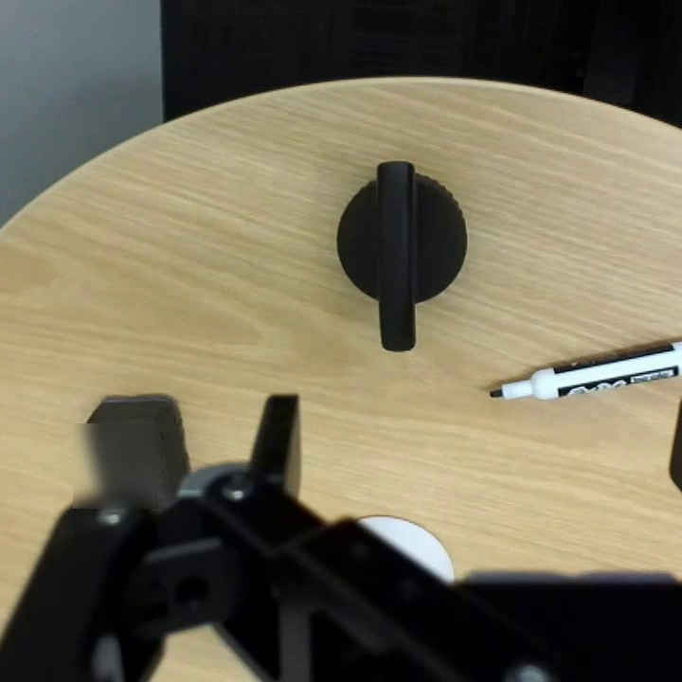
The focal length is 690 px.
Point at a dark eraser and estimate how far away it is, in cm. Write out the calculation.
Location: (152, 418)
Edges: (90, 458), (185, 444)
Apparent size = √((185 − 90)² + (458 − 444)²) = 96 px
True size ≈ 5.6 cm
Depth = focal length × true size ÷ apparent size = 690 × 5.6 ÷ 96 = 40.2 cm
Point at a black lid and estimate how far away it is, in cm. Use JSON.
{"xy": [442, 241], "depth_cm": 35.2}
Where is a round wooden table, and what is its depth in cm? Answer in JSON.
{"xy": [197, 238], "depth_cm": 39.3}
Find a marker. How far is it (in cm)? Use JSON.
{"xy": [614, 372], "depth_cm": 37.8}
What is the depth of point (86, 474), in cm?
46.3
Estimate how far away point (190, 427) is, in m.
0.440
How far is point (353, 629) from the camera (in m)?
0.083
